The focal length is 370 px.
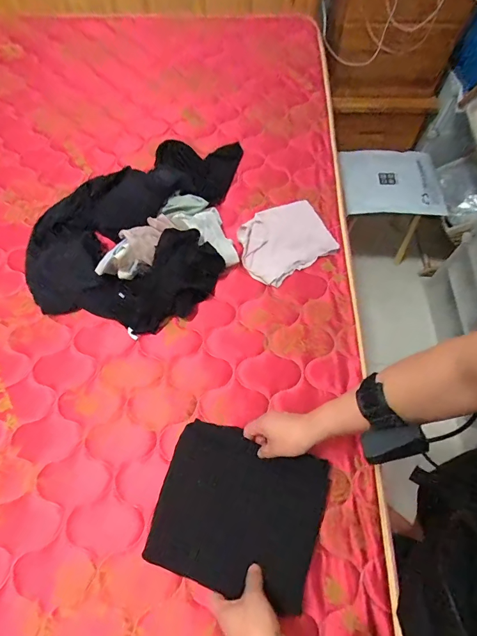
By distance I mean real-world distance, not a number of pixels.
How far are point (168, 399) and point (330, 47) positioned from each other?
135.1cm

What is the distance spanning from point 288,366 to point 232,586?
349 mm

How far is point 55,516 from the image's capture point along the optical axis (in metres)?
0.570

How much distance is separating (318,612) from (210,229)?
668 millimetres

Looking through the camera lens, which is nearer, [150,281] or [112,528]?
[112,528]

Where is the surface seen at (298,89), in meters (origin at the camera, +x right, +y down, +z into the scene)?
(0.178, -0.682, 1.092)

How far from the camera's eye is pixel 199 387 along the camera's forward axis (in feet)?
2.223

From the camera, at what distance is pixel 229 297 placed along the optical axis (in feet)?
2.473

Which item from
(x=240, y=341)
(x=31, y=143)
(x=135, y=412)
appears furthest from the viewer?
(x=31, y=143)

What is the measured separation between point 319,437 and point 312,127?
32.08 inches

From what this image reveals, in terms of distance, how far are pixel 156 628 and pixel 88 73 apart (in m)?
1.338

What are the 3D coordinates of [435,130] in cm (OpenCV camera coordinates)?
(75.9, -72.4, 141.3)

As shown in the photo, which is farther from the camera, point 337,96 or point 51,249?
point 337,96

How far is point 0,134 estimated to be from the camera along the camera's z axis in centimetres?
98.5

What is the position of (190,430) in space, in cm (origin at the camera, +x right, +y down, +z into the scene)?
(-7.8, 18.2, 59.0)

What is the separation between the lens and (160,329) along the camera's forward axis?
0.724 meters

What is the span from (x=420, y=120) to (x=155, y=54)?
114.8 cm

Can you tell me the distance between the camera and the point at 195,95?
102.1 cm

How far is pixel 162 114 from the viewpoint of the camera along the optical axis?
1.014m

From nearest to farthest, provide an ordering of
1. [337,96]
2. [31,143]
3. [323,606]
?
[323,606] < [31,143] < [337,96]

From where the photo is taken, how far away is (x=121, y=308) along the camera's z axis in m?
0.747

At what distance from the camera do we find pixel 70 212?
783 millimetres

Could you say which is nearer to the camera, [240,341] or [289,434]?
[289,434]
